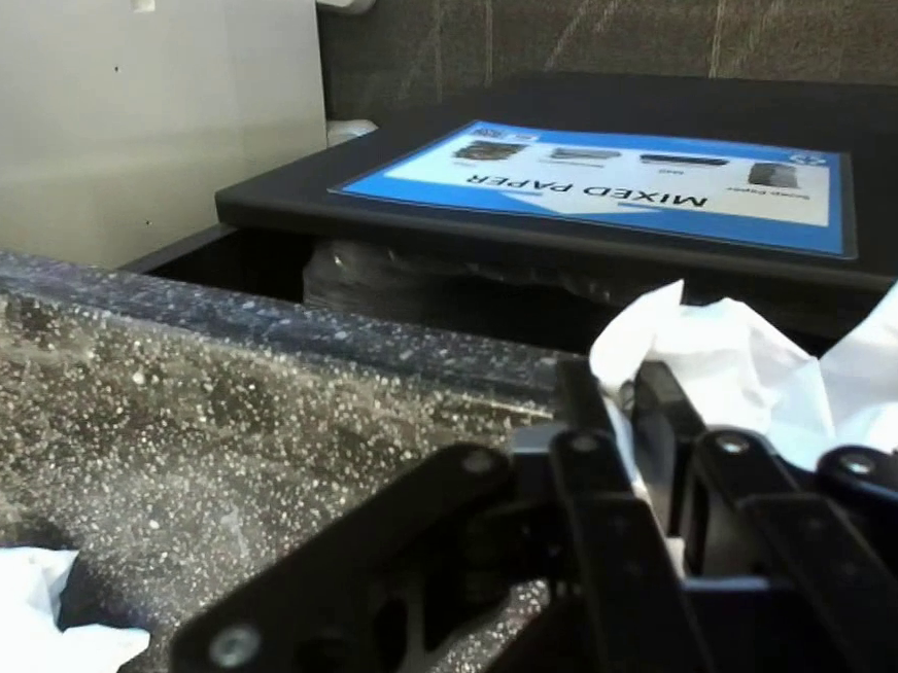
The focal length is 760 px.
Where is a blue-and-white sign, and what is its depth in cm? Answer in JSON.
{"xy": [743, 192], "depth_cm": 44.7}
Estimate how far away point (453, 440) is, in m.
0.233
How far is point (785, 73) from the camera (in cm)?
92.7
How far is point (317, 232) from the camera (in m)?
0.446
